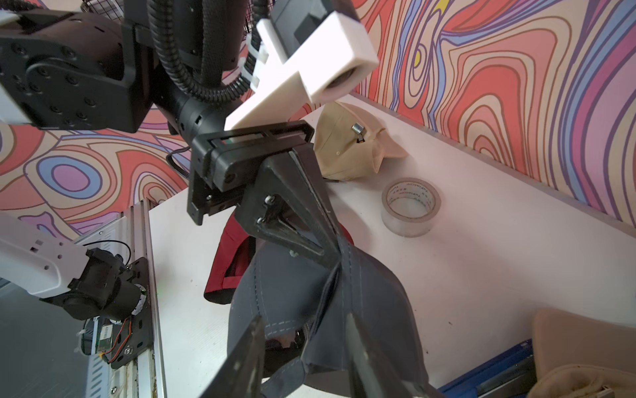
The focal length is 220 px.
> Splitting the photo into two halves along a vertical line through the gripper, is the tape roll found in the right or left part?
Right
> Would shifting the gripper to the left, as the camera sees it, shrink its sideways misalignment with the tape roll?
No
